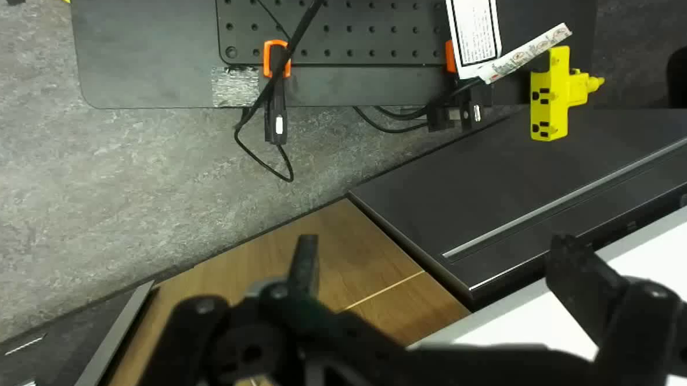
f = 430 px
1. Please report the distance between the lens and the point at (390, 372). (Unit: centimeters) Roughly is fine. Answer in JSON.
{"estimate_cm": 8}
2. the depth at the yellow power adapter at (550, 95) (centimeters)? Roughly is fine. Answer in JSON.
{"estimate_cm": 49}
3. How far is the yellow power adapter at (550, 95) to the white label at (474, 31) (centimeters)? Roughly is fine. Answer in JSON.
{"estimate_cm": 12}
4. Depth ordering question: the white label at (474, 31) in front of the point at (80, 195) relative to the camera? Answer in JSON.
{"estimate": true}
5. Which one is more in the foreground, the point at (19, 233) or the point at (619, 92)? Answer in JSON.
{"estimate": "point at (19, 233)"}
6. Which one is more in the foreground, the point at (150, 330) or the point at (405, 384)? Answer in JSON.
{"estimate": "point at (405, 384)"}
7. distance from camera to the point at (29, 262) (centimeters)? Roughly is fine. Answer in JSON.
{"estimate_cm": 119}
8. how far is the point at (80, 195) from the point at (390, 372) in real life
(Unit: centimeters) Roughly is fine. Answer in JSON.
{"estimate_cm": 132}
